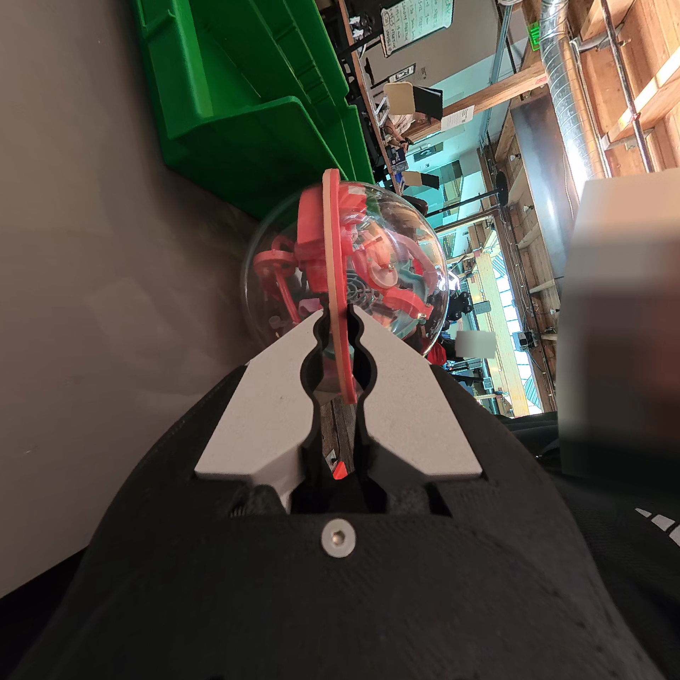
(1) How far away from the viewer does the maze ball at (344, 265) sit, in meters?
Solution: 0.148 m from the camera.
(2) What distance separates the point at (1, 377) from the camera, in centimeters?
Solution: It's about 10.1 cm away.
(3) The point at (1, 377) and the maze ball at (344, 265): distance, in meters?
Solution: They're about 0.141 m apart.
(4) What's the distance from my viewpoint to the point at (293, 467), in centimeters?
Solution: I'd estimate 6.9 cm.
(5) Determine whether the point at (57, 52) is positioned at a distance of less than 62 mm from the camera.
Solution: No
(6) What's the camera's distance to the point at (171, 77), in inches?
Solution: Depth: 6.3 in.
